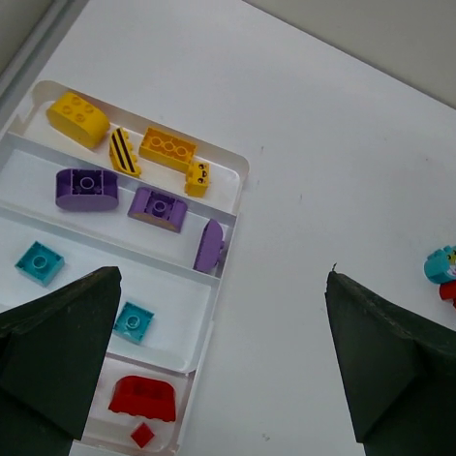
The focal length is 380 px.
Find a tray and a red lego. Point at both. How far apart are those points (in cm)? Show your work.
Tray: pixel (5, 210), depth ≈ 37.6 cm
Red lego: pixel (140, 396), depth ≈ 34.7 cm
Gap in the image plane ≈ 22.4 cm
Depth gap = 37.6 − 34.7 = 2.9 cm
Straight-line distance = √(gap in the image plane² + depth gap²) = √(22.4² + 2.9²) = 22.6 cm
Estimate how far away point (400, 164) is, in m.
0.603
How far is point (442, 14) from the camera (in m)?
0.555
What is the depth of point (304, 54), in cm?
61.9
